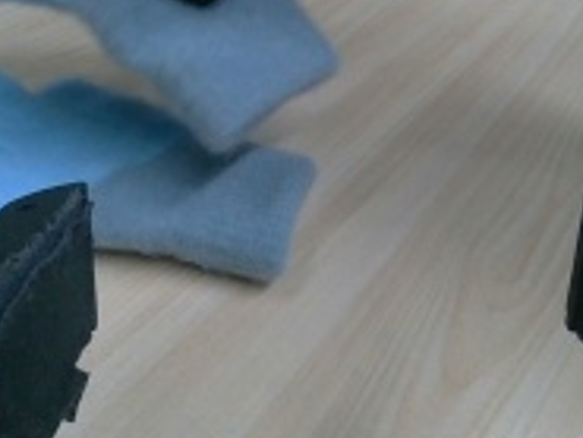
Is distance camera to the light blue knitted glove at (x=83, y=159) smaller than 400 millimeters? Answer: yes
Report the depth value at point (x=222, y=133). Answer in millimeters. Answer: 192 millimeters
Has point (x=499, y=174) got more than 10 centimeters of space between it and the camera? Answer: yes
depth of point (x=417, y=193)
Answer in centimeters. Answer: 25.6 centimeters
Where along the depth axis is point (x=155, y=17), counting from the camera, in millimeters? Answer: 183 millimeters
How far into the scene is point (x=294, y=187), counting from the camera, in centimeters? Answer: 21.8 centimeters
